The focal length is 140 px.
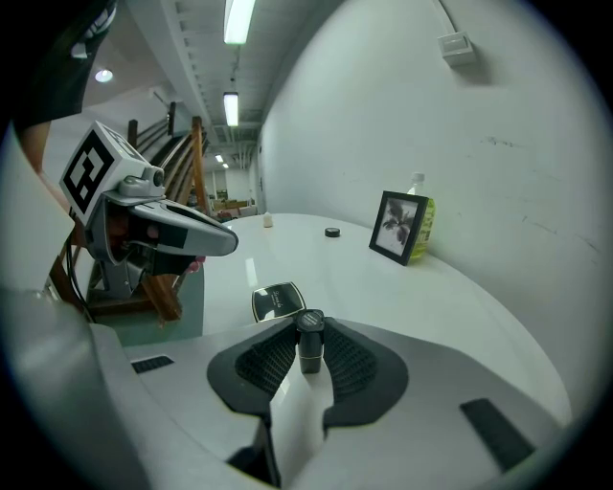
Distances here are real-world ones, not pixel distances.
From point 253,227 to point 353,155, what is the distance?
0.538m

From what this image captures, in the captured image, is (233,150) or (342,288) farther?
(233,150)

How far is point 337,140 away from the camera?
63.7cm

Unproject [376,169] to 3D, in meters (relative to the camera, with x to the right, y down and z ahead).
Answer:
(0.241, -0.291, 0.479)

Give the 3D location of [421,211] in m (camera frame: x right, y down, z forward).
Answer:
(0.228, -0.076, 0.256)

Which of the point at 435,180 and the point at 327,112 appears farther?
the point at 327,112

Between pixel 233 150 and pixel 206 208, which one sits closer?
pixel 206 208

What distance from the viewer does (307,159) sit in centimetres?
96.5

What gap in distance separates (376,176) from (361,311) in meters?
0.494

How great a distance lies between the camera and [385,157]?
1.414 ft

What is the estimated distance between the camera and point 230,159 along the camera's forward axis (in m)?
3.771

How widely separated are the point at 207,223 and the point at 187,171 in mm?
2818

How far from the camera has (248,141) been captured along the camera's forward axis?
3.333 m

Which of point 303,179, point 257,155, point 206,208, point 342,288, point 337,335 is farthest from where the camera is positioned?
point 257,155

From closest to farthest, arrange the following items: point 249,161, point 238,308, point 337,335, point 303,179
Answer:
point 337,335, point 238,308, point 303,179, point 249,161

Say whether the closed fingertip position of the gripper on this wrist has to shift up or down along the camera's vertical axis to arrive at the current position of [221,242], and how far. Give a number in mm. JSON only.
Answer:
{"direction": "up", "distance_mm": 58}

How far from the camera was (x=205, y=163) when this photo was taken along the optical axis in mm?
3543

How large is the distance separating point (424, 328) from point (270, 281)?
0.845 feet

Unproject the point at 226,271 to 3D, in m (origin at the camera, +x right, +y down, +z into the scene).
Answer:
(-0.184, 0.051, 0.284)

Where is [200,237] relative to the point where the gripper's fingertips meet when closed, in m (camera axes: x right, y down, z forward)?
(-0.095, -0.062, 0.007)

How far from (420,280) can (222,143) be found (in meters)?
5.085

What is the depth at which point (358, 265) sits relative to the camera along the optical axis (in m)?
0.310

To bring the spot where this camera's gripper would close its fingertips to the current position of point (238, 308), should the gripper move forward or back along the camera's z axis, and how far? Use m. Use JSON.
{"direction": "forward", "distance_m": 0.089}

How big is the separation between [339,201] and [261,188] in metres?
3.114

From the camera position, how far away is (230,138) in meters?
3.097

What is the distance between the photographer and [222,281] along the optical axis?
0.251 m

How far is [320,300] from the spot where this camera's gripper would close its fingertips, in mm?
115
